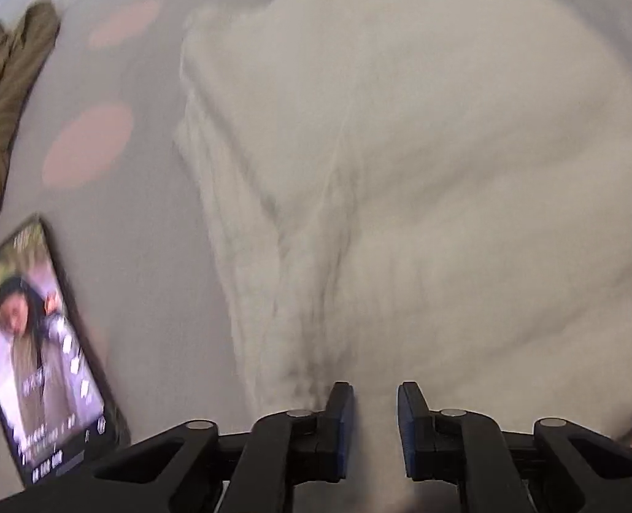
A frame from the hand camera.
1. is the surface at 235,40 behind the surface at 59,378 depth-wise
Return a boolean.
true
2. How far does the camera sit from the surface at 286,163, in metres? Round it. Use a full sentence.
The range from the camera to the surface at 286,163 is 0.20 meters.
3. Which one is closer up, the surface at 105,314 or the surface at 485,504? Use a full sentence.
Comparing the surface at 105,314 with the surface at 485,504, the nearer to the camera is the surface at 485,504.
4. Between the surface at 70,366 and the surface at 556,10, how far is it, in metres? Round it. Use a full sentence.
As the crow flies, the surface at 556,10 to the surface at 70,366 is 0.31 meters.
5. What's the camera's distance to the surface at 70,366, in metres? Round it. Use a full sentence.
The camera sees the surface at 70,366 at a depth of 0.20 meters.
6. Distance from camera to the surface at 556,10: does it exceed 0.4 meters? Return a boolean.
false
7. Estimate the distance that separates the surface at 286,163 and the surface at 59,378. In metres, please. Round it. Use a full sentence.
As the crow flies, the surface at 286,163 to the surface at 59,378 is 0.15 meters.
